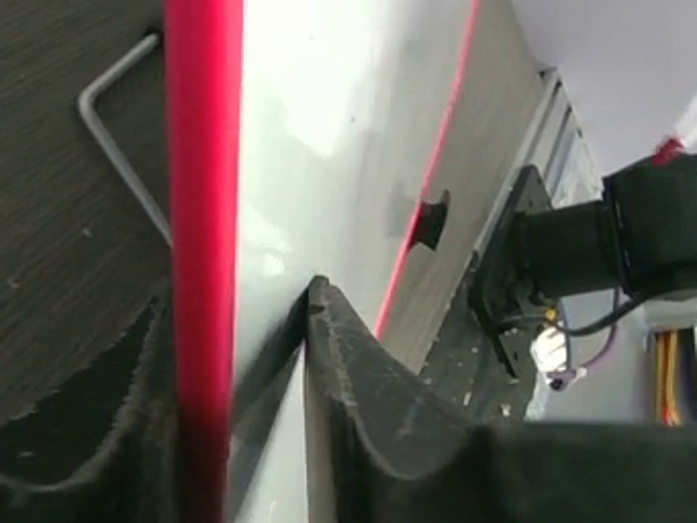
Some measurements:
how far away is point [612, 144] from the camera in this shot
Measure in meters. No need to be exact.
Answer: From the viewpoint of this photo, point [612, 144] is 0.85 m away.
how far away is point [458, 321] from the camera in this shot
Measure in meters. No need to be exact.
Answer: From the viewpoint of this photo, point [458, 321] is 0.49 m away.
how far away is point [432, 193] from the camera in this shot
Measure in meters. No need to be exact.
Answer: From the viewpoint of this photo, point [432, 193] is 0.50 m away.
